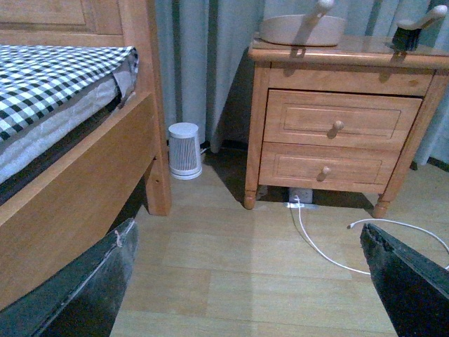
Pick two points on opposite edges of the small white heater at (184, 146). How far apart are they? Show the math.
Real span ≈ 20.7 cm
Endpoints: (184, 122), (186, 179)
Apparent span = √((186 − 184)² + (179 − 122)²) = 57 px
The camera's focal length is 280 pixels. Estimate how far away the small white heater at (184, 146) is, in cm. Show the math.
Depth = focal length × real span / apparent span = 280 × 20.7 / 57 = 101.7 cm
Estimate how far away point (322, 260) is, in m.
0.745
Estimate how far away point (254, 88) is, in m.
0.718
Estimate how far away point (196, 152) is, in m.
1.013
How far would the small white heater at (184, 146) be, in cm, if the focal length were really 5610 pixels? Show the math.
Depth = focal length × real span / apparent span = 5610 × 20.7 / 57 = 2037.3 cm
